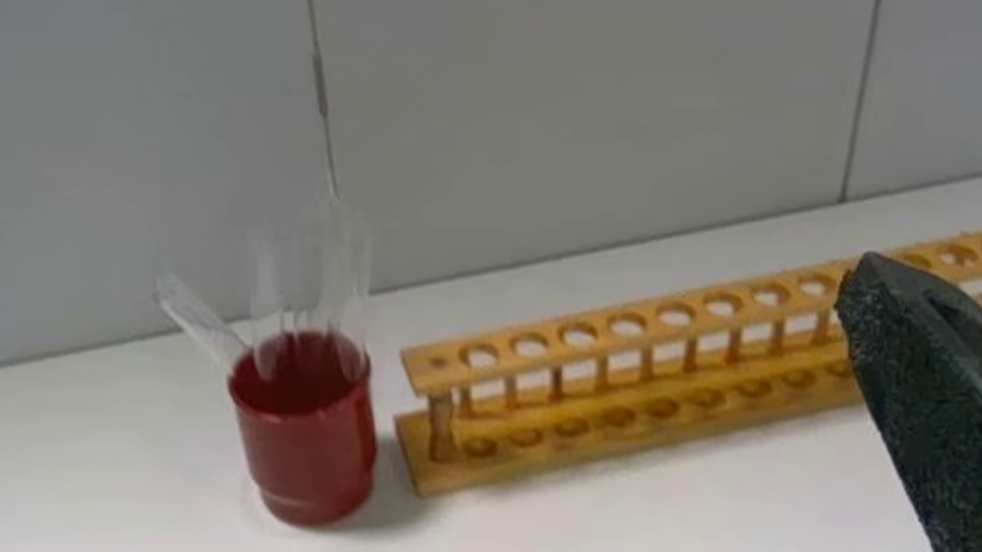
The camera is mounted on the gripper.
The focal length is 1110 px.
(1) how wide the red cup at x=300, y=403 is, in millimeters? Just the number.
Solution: 73
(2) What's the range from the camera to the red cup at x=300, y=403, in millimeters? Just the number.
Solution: 663
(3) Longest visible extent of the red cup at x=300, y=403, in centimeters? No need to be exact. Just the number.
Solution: 11
